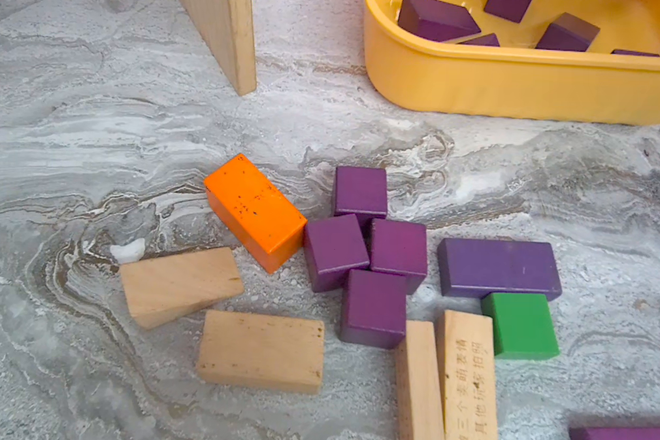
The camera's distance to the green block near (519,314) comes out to 23 centimetres.
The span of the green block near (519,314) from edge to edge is 3 centimetres.
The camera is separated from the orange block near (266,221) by 24 centimetres.
